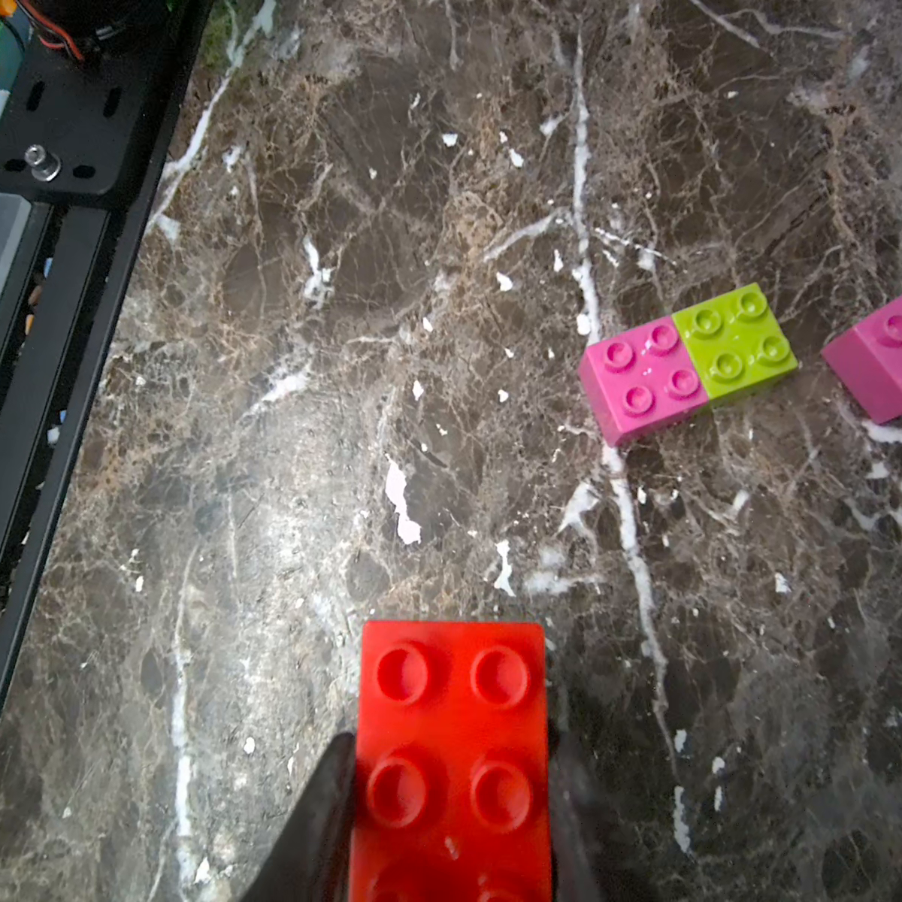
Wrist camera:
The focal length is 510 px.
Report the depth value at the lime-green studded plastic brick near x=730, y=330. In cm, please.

17.3 centimetres

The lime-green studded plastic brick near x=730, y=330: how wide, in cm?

3.1 centimetres

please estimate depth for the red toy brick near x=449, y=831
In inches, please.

3.1 inches

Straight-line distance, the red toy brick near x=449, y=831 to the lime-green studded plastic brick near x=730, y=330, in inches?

6.5 inches

